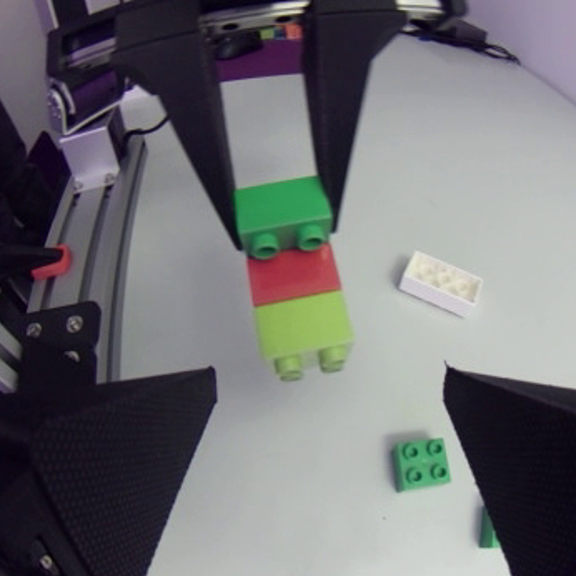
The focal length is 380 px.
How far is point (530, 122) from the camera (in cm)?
57.2
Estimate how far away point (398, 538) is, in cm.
19.7
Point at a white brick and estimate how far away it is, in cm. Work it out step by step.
Location: (446, 278)
Edge pixels: (405, 268), (477, 300)
Size in the image = √((477 - 405)² + (300 - 268)²) = 79 px
Actual size ≈ 6.6 cm
Distance = focal length · actual size / size in the image = 380 · 6.6 / 79 = 31.7 cm
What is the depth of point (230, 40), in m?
0.639
